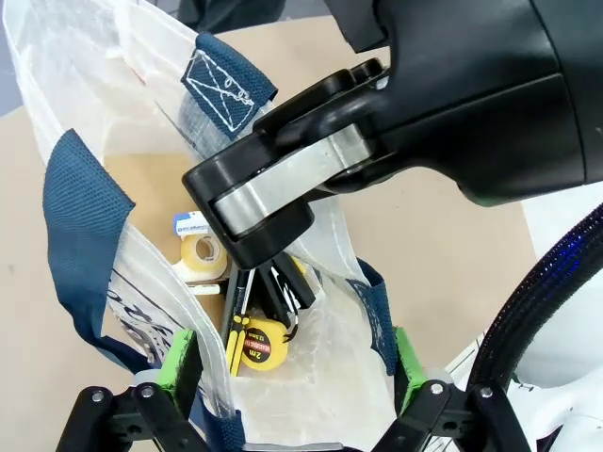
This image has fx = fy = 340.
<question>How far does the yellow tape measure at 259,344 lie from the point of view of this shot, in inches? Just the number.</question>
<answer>13.4</answer>
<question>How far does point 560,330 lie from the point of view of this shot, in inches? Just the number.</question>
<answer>27.4</answer>
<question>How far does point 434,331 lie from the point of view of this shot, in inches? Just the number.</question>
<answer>19.9</answer>
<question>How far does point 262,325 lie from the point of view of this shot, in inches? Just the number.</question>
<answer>13.4</answer>
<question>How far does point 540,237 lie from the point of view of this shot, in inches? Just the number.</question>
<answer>24.6</answer>
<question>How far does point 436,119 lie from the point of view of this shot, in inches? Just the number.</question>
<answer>2.4</answer>
